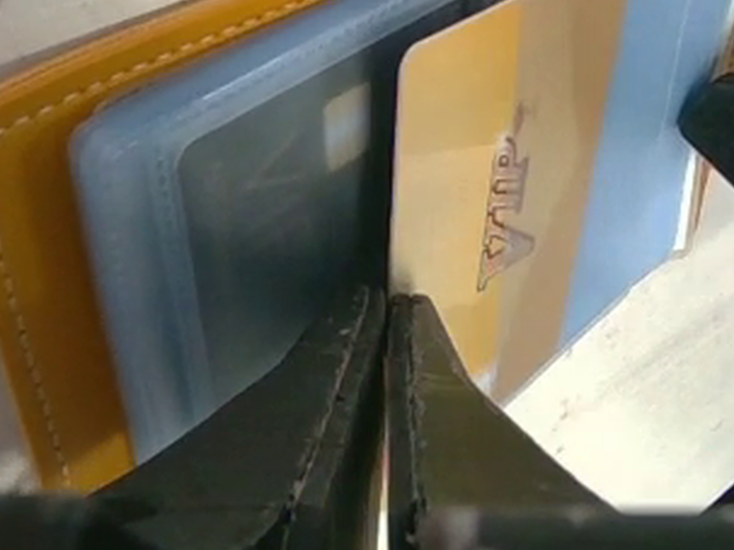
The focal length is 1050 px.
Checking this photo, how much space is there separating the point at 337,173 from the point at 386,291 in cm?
2.3

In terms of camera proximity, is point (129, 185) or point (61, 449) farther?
point (61, 449)

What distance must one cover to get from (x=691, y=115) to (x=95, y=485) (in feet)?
0.43

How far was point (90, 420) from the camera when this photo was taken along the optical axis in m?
0.14

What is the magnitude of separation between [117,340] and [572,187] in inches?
3.55

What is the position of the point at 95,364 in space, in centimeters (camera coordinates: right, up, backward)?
(-3.4, -1.1, -13.5)

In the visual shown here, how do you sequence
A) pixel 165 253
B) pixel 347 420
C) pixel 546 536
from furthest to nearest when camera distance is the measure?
1. pixel 165 253
2. pixel 347 420
3. pixel 546 536

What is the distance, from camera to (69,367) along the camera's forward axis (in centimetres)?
13.1

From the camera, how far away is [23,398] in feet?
0.43

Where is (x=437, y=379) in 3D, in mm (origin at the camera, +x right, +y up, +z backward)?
(7, -10, -107)

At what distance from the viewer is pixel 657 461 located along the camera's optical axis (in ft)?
1.10

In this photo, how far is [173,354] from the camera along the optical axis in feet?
0.43

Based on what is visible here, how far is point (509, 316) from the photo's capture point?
18.9 centimetres

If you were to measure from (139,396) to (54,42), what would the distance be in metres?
0.05

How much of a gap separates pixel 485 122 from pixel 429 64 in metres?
0.02

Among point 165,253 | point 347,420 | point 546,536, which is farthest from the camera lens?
point 165,253

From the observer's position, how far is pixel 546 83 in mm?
159

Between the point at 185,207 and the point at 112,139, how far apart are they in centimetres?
1.3

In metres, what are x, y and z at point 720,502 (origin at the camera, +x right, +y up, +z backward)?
(0.141, -0.090, -0.416)

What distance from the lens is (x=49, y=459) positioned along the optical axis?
0.455 ft

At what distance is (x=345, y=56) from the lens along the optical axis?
0.13 meters

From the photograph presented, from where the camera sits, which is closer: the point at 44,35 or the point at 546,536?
the point at 546,536
